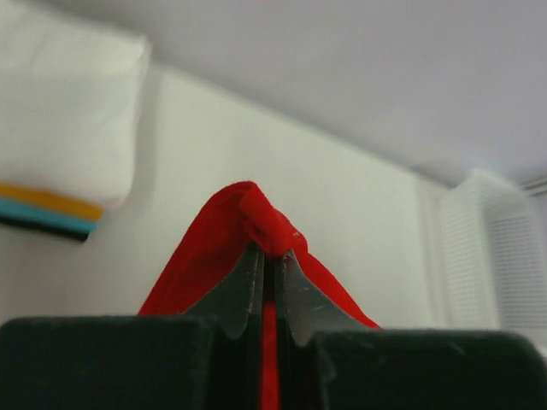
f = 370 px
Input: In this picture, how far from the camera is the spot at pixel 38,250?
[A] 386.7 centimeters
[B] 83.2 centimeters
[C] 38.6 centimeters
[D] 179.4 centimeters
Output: C
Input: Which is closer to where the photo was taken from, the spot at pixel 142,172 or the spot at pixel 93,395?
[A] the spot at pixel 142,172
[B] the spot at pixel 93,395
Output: B
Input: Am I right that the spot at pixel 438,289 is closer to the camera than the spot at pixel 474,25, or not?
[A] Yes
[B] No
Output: B
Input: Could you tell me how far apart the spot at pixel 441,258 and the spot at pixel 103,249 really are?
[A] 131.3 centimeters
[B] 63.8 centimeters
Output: B
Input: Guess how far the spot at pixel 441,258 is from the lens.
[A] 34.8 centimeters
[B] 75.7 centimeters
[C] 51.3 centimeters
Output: B
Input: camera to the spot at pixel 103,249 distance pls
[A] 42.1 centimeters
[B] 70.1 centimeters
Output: A
